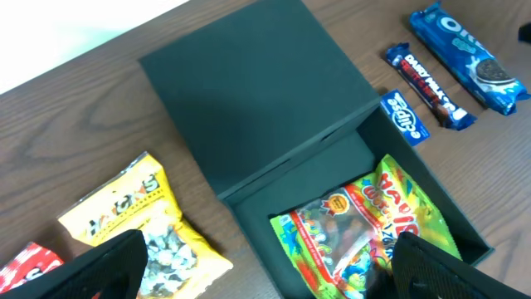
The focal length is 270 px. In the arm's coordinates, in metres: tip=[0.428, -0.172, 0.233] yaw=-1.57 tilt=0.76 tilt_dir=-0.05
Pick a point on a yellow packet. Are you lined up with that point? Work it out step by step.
Yellow packet: at (131, 203)
Going straight down, the gripper lands at: (256, 237)
Error right in the image: about -0.134 m
Error up in the image: about 0.034 m
Image right, in the arm's axes = (cos(yaw), sin(yaw)) = (cos(-1.57), sin(-1.57)) = (0.001, -1.000)
Image up, in the arm's axes = (-sin(yaw), cos(yaw)) = (1.000, 0.001)
Move = error right * image right + error up * image up = -0.134 * (0.001, -1.000) + 0.034 * (1.000, 0.001) = (0.034, 0.134) m
Goal = tip + move = (0.428, -0.172) + (0.034, 0.134) = (0.462, -0.038) m
Length of the move = sqrt(0.034^2 + 0.134^2) = 0.138 m
Lined up (within 0.02 m)? 0.138 >= 0.02, so no
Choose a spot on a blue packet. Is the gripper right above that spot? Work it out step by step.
Blue packet: at (496, 88)
Going straight down, the gripper lands at: (256, 237)
Error right in the image: about 0.313 m
Error up in the image: about 0.189 m
Image right, in the arm's axes = (cos(yaw), sin(yaw)) = (cos(-1.57), sin(-1.57)) = (0.001, -1.000)
Image up, in the arm's axes = (-sin(yaw), cos(yaw)) = (1.000, 0.001)
Move = error right * image right + error up * image up = 0.313 * (0.001, -1.000) + 0.189 * (1.000, 0.001) = (0.189, -0.313) m
Goal = tip + move = (0.428, -0.172) + (0.189, -0.313) = (0.617, -0.485) m
Length of the move = sqrt(0.189^2 + (-0.313)^2) = 0.366 m
Lined up (within 0.02 m)? 0.366 >= 0.02, so no
